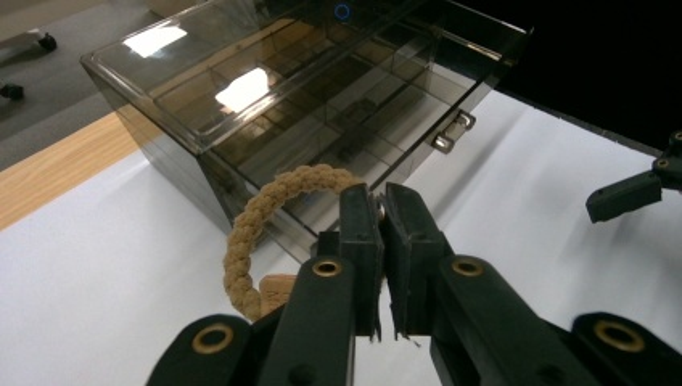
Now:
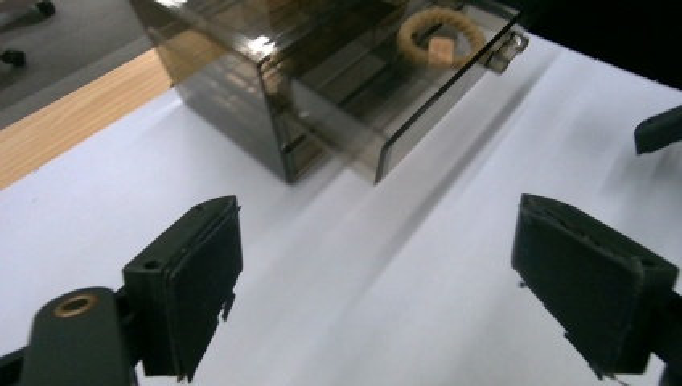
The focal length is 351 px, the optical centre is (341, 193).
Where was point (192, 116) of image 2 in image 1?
[158, 178]
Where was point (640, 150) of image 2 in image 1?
[594, 219]
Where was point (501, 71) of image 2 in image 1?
[447, 151]
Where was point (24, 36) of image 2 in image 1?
[25, 70]
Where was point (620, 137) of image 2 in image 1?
[579, 201]
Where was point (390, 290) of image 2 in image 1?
hidden
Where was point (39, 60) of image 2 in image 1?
[37, 94]
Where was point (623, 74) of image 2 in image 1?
[584, 134]
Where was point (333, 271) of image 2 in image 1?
hidden
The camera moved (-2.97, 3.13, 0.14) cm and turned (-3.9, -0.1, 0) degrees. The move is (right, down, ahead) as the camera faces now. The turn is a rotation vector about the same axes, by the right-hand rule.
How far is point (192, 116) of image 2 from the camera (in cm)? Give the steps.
Same point in image 1: (158, 178)
Lens distortion: small
With the camera's turn undone = (158, 178) rotated by (3.9, 0.1, 0) degrees = (158, 154)
Parallax in y = 154 - 116 = 38 px
Pixels from centre = 154 - 193 = -39 px
Depth = (focal length · move down - pixels from centre · move ahead) / parallax = (351 · 3.13 - (-39) · 0.14) / 38 = (1098.63 - (-5.46)) / 38 = 1104.09 / 38 = 29.1 cm
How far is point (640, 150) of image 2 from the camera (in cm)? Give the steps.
Same point in image 1: (594, 219)
Lens distortion: small
With the camera's turn undone = (594, 219) rotated by (3.9, 0.1, 0) degrees = (594, 195)
Parallax in x = 594 - 640 = -46 px
Pixels from centre = 594 - 341 = 253 px
Depth = (focal length · move right - pixels from centre · move ahead) / parallax = (351 · (-2.97) - 253 · 0.14) / (-46) = (-1042.47 - 35.42) / (-46) = -1077.89 / (-46) = 23.4 cm
